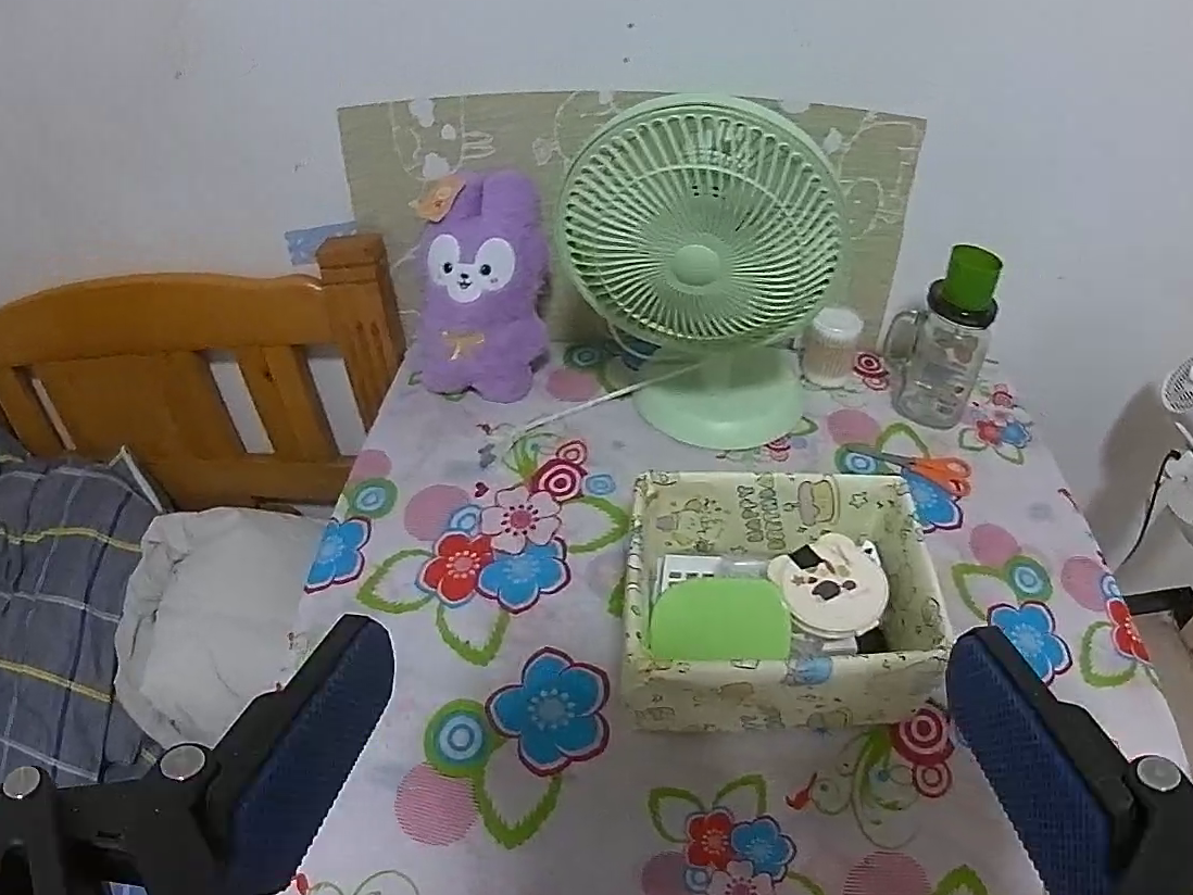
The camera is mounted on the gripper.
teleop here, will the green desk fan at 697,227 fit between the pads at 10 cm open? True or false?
False

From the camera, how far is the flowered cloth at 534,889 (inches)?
13.2

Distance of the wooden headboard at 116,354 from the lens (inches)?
27.6

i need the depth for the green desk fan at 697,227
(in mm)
449

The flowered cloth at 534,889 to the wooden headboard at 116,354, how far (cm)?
87.4

